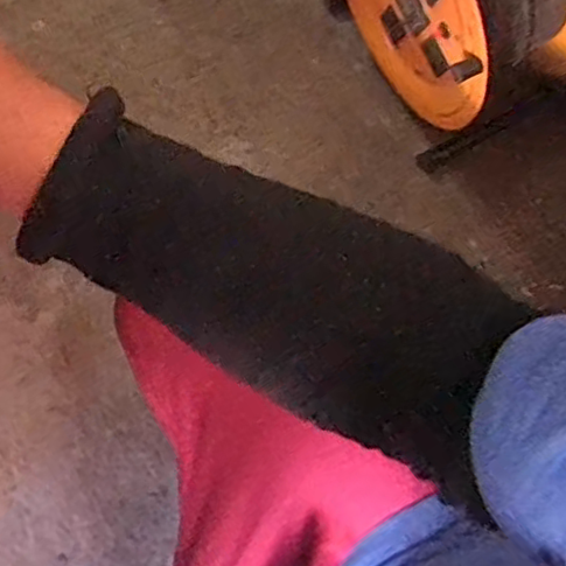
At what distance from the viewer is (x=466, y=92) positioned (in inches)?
28.89

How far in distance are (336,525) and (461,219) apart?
51.5cm

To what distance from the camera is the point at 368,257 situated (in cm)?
29.2

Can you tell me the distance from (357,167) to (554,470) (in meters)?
0.701

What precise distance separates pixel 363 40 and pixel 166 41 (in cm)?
26.6

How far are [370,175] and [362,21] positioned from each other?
0.198 m

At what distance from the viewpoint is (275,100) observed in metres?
0.925

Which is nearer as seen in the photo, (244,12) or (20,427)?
(20,427)

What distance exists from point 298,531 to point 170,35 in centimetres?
66.9

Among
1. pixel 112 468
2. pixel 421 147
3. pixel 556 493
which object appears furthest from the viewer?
pixel 421 147

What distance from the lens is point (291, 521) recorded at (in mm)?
508

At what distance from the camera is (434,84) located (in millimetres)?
807

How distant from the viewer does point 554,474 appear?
9.77 inches

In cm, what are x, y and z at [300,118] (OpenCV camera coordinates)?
(2.3, -21.6, 92.3)

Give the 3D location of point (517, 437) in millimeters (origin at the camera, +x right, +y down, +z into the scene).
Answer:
(78, 50, 261)

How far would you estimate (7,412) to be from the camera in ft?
2.630

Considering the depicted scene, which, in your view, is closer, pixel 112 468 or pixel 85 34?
pixel 112 468

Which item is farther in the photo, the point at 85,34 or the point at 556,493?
the point at 85,34

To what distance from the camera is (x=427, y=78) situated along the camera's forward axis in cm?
81.5

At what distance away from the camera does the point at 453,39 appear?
2.376 ft

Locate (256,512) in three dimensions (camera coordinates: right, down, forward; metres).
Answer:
(-0.020, 0.151, 0.508)

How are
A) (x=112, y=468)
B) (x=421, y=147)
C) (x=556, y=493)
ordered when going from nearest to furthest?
(x=556, y=493) < (x=112, y=468) < (x=421, y=147)

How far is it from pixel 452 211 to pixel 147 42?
45.9 cm
